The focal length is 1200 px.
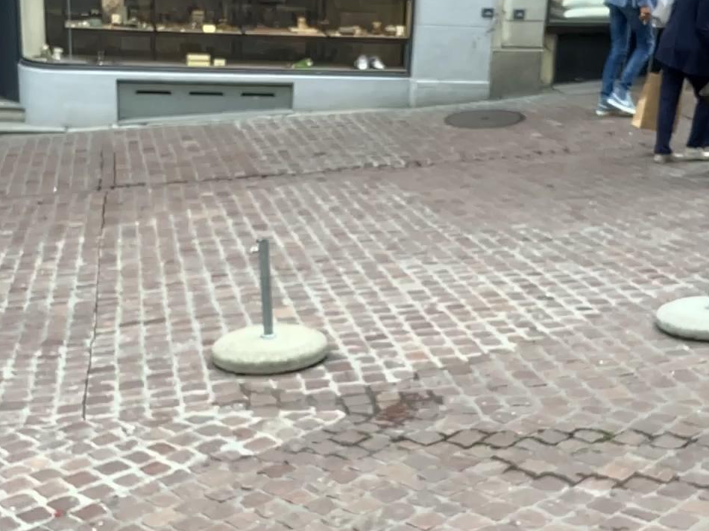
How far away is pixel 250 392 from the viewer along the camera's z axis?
4.42 m

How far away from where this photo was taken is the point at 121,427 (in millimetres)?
4141

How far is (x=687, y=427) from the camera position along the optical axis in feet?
12.9

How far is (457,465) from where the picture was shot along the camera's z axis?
3.70 meters

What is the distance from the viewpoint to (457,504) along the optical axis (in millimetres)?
3426
